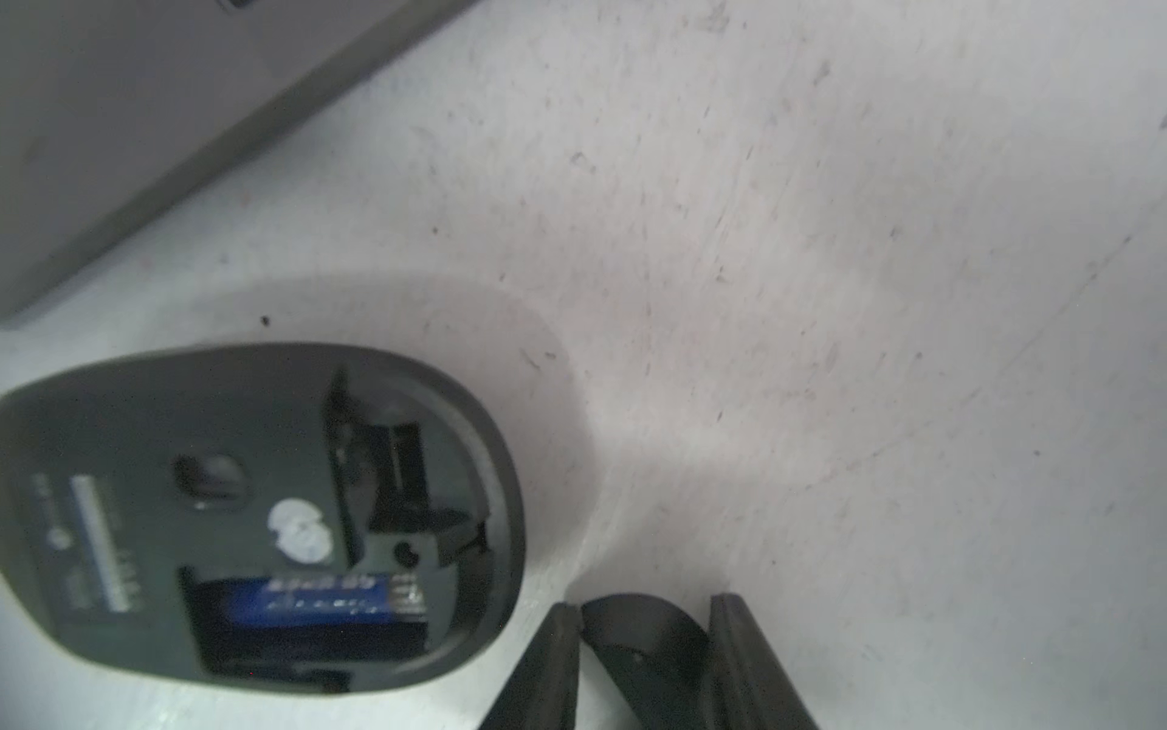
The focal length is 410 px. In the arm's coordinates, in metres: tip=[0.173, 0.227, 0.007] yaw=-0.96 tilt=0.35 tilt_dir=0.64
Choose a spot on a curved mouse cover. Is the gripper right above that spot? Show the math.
Curved mouse cover: pixel (637, 645)
Where the gripper would land: (601, 609)
Offset right in the picture ≈ 0.008 m
Offset up in the picture ≈ -0.002 m
Picture right, in the arm's axes = (cos(yaw), sin(yaw)) = (cos(-0.96), sin(-0.96)) = (0.574, -0.819)
Picture up, in the arm's axes = (-sin(yaw), cos(yaw)) = (0.819, 0.574)
Move = offset right × picture right + offset up × picture up = 0.008 × (0.574, -0.819) + (-0.002) × (0.819, 0.574) = (0.003, -0.008) m
Goal = tip + move = (0.173, 0.227) + (0.003, -0.008) = (0.176, 0.219) m
Length of the move = √(0.003² + (-0.008)²) = 0.009 m
Lined up (within 0.02 m)? 0.009 < 0.02, so yes
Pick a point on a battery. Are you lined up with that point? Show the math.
Battery: pixel (316, 601)
Where the gripper would land: (601, 609)
Offset right in the picture ≈ -0.056 m
Offset up in the picture ≈ 0.011 m
Picture right, in the arm's axes = (cos(yaw), sin(yaw)) = (cos(-0.96), sin(-0.96)) = (0.574, -0.819)
Picture up, in the arm's axes = (-sin(yaw), cos(yaw)) = (0.819, 0.574)
Move = offset right × picture right + offset up × picture up = -0.056 × (0.574, -0.819) + 0.011 × (0.819, 0.574) = (-0.023, 0.052) m
Goal = tip + move = (0.173, 0.227) + (-0.023, 0.052) = (0.150, 0.279) m
Length of the move = √((-0.023)² + 0.052²) = 0.057 m
Lined up (within 0.02 m)? 0.057 ≥ 0.02, so no
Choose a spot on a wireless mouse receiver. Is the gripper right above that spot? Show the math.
Wireless mouse receiver: pixel (405, 458)
Where the gripper would land: (601, 609)
Offset right in the picture ≈ -0.037 m
Offset up in the picture ≈ 0.038 m
Picture right, in the arm's axes = (cos(yaw), sin(yaw)) = (cos(-0.96), sin(-0.96)) = (0.574, -0.819)
Picture up, in the arm's axes = (-sin(yaw), cos(yaw)) = (0.819, 0.574)
Move = offset right × picture right + offset up × picture up = -0.037 × (0.574, -0.819) + 0.038 × (0.819, 0.574) = (0.010, 0.052) m
Goal = tip + move = (0.173, 0.227) + (0.010, 0.052) = (0.183, 0.279) m
Length of the move = √(0.010² + 0.052²) = 0.053 m
Lined up (within 0.02 m)? 0.053 ≥ 0.02, so no
